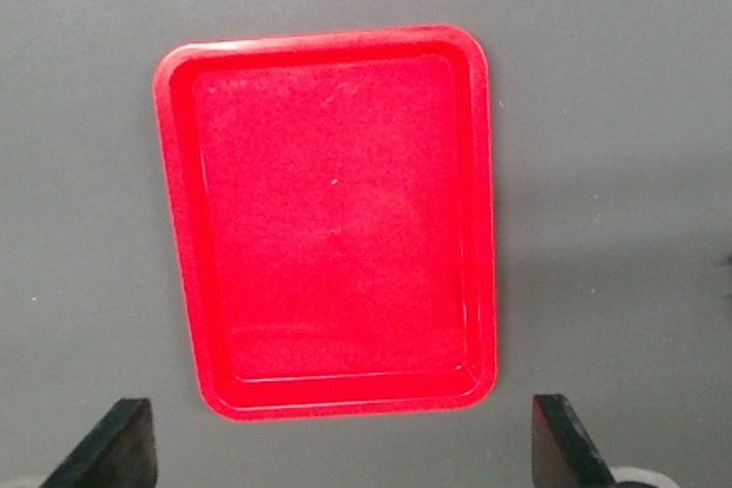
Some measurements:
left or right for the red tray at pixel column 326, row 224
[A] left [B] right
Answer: [A]
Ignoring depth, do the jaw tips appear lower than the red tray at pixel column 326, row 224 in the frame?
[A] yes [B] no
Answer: [A]
